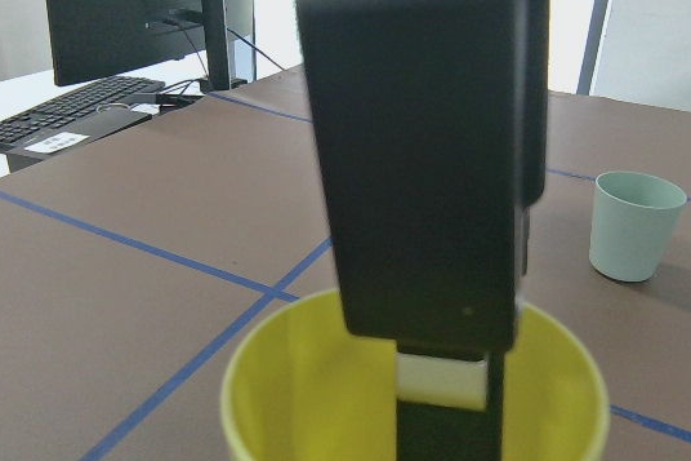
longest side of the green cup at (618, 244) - 10cm.
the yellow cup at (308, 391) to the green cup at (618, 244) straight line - 46cm.
